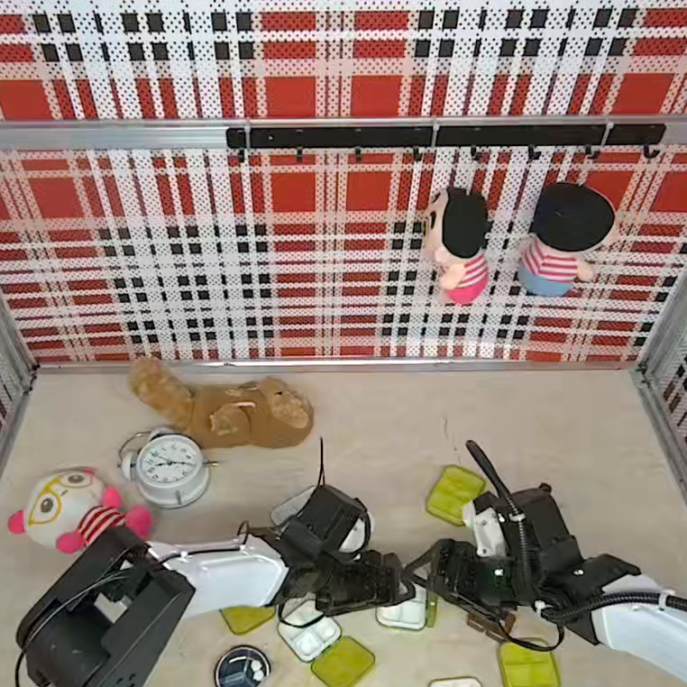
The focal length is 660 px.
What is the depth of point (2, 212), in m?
1.03
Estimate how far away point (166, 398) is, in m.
1.04
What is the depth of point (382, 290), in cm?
117.8
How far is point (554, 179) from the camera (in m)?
0.99
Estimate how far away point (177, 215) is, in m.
1.04
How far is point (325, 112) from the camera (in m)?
0.91
